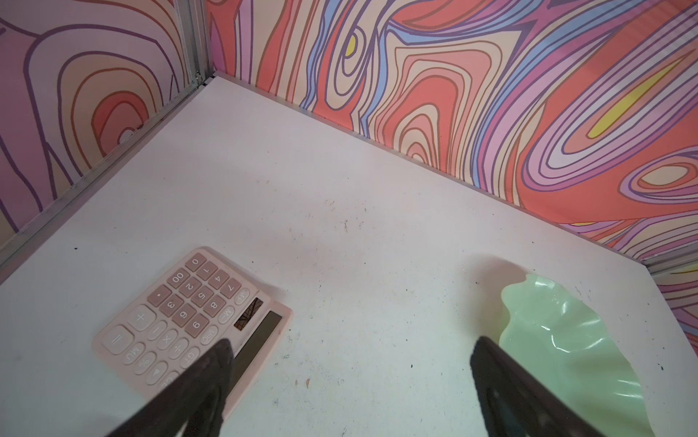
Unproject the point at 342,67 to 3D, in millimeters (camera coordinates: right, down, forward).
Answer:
(-16, -260, 462)

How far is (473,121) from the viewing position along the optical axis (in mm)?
494

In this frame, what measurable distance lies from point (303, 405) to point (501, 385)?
0.245 m

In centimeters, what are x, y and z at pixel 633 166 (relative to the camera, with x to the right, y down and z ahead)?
(58.2, -9.1, 50.2)

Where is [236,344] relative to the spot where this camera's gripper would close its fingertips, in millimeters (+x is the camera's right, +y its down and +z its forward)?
(-112, 68, 145)

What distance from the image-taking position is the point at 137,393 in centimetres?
20.6

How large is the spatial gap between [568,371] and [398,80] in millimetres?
534

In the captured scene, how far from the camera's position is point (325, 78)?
482 mm

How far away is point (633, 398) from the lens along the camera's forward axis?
335 mm

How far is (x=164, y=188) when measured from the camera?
1.062 ft

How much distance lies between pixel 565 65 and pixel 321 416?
0.597m

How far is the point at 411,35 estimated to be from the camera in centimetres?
41.2

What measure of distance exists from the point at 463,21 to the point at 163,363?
56.4 cm

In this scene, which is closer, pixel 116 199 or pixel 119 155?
pixel 116 199

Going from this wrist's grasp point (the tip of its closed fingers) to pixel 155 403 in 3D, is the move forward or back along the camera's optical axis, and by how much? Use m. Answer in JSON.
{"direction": "back", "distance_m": 0.029}

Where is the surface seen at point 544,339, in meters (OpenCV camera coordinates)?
(0.315, 0.191, 0.398)

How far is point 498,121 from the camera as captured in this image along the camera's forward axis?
1.597 ft

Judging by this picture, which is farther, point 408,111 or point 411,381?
point 408,111

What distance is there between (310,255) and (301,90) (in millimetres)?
336

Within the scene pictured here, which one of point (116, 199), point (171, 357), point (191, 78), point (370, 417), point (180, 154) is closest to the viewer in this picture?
point (171, 357)

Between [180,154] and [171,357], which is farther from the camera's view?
[180,154]

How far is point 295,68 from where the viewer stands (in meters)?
0.477

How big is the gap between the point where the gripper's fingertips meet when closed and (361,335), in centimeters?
23.8

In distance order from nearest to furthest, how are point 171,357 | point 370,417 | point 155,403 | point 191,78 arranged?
point 155,403
point 171,357
point 370,417
point 191,78

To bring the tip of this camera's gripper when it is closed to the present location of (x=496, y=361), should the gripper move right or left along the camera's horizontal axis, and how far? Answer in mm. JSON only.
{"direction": "right", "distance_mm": 48}

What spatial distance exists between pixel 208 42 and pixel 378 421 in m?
0.627

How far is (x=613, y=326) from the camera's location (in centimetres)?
47.8
